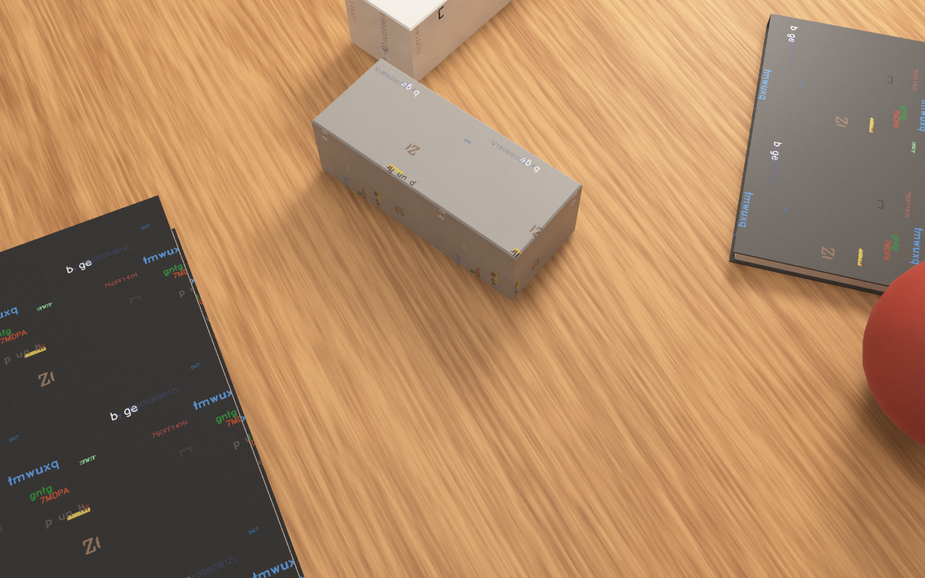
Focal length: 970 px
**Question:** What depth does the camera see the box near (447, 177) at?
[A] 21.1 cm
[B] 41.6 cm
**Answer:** B

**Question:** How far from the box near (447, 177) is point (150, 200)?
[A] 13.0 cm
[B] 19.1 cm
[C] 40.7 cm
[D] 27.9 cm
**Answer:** A

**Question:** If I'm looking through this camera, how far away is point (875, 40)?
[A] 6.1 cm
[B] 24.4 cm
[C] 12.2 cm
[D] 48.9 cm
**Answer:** D

